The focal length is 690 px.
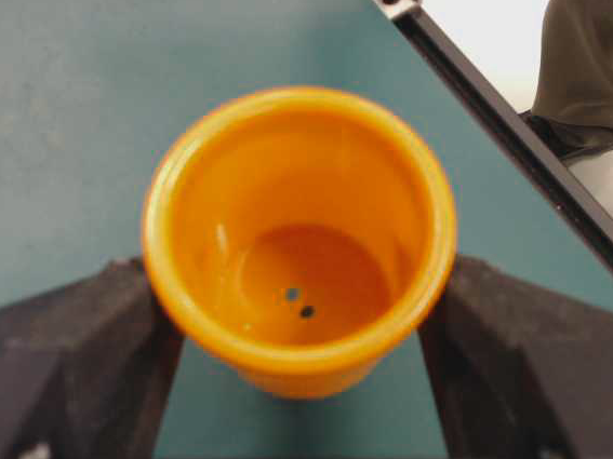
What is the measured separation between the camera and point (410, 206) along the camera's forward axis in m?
0.14

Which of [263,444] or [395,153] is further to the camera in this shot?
[263,444]

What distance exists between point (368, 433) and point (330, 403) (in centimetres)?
1.2

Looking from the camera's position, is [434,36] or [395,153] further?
[434,36]

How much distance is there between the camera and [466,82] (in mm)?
213

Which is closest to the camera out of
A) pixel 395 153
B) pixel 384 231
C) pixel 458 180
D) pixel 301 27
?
pixel 395 153

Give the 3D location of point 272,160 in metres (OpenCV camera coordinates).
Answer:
(-0.007, -0.015, 0.151)

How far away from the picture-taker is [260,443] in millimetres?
165

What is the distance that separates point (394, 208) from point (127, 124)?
99 millimetres

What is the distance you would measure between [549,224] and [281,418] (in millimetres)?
90

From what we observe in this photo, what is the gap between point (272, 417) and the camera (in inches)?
6.60

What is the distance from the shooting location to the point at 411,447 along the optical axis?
164 millimetres

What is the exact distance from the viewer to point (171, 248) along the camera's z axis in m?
0.12

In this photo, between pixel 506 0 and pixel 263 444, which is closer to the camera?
pixel 263 444

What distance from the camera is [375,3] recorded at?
224 mm

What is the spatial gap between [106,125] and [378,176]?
0.331 ft

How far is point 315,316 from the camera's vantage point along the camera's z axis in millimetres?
165

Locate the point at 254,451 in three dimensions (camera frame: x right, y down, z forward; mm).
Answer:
(-12, 53, 164)

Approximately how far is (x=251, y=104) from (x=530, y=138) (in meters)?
0.10

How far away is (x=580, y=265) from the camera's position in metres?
0.18

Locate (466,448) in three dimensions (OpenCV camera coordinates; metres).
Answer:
(0.028, 0.039, 0.121)

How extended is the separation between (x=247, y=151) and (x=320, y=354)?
2.09 inches

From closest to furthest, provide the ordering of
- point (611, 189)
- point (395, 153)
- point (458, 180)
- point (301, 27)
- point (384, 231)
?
point (395, 153) < point (384, 231) < point (458, 180) < point (301, 27) < point (611, 189)
